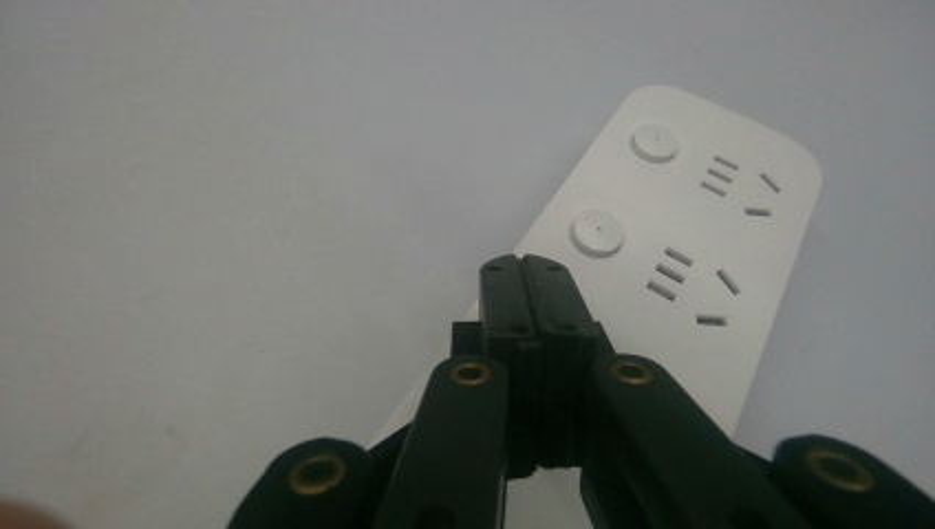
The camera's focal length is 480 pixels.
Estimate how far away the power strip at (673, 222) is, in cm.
13.7
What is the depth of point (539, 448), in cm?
7.2
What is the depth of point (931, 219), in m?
0.19
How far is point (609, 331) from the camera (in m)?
0.12
